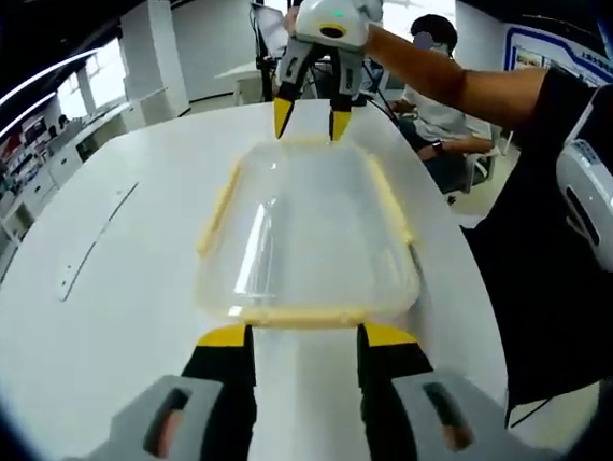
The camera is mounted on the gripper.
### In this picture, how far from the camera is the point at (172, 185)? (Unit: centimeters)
35.6 cm

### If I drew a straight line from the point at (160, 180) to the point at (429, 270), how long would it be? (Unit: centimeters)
47.1 cm

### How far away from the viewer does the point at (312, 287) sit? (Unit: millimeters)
193 mm

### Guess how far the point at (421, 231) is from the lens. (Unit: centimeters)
25.3 cm

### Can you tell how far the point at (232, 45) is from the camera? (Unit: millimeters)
3161 mm

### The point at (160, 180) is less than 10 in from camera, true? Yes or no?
no

